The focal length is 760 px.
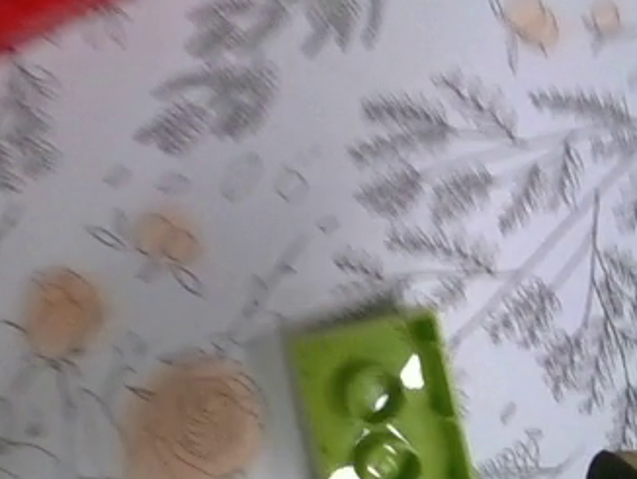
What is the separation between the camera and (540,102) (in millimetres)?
183

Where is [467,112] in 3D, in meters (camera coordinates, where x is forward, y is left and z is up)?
(0.179, -0.034, 0.029)

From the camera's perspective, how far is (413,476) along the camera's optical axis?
0.538 ft

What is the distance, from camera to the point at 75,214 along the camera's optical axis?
0.520 ft

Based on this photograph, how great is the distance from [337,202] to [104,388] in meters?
0.065

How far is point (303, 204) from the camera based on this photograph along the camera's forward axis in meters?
0.170

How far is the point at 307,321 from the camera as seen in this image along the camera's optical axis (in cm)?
17.0

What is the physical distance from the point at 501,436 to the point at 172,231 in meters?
0.088

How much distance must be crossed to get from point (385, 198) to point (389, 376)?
4.0cm

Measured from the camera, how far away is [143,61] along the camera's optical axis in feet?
0.530

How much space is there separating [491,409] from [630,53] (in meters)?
0.090

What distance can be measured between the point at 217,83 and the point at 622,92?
97mm

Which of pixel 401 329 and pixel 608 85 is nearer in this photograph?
pixel 401 329

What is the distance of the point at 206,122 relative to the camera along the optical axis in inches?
6.49

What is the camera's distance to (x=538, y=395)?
18.3 centimetres

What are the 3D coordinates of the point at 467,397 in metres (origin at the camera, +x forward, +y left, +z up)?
(0.179, -0.033, -0.036)

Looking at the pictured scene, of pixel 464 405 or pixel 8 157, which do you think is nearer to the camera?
pixel 8 157

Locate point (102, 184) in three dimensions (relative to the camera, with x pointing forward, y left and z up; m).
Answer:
(0.160, 0.046, 0.012)

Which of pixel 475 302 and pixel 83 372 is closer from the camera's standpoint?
pixel 83 372

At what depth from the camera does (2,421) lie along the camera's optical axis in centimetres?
15.5
